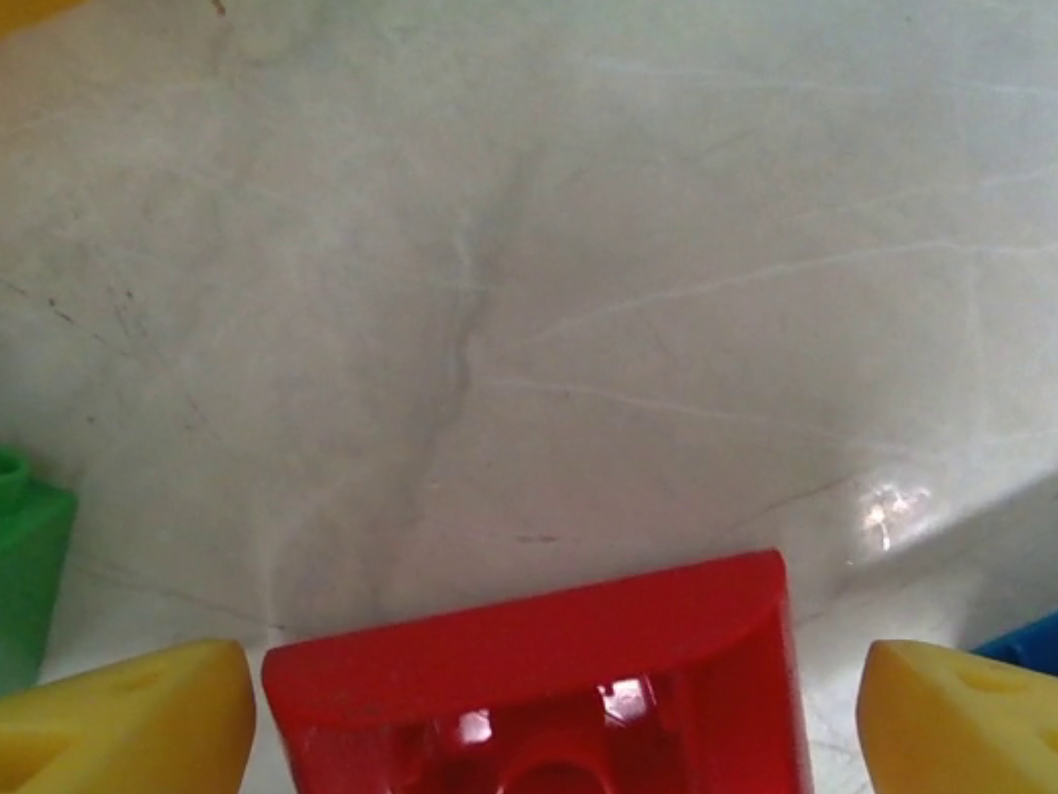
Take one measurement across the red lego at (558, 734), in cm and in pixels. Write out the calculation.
Real span ≈ 5.6 cm
Edges: (291, 767), (799, 705)
Span in the image = sqrt((799 - 291)^2 + (767 - 705)^2) = 512 px
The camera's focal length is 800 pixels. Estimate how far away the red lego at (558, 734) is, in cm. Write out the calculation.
Depth = focal length * real span / span in the image = 800 * 5.6 / 512 = 8.8 cm
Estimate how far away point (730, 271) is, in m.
0.094
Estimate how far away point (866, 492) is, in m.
0.102
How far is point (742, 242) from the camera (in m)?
0.094
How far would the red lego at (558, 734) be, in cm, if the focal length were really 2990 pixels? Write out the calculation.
Depth = focal length * real span / span in the image = 2990 * 5.6 / 512 = 32.7 cm
